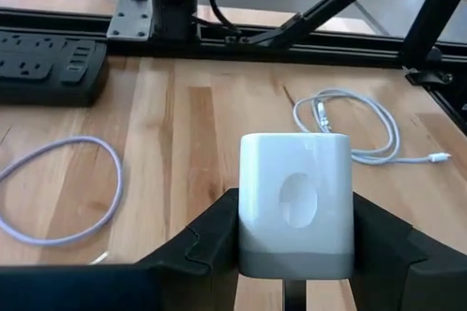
**Question:** Slicing the image top to bottom at a point between the black power strip and the small white charger block located at 295,199, would the black power strip be in the right or left half?
**Answer:** left

**Question:** To crop away whatever lies beyond the small white charger block located at 295,199, on the side opposite the black power strip, which edge of the image would you trim, right or left?
**Answer:** right

**Question:** A rope from the camera is just long enough to reach the black power strip. Would it reach the small white charger block located at 295,199 too?
**Answer:** yes

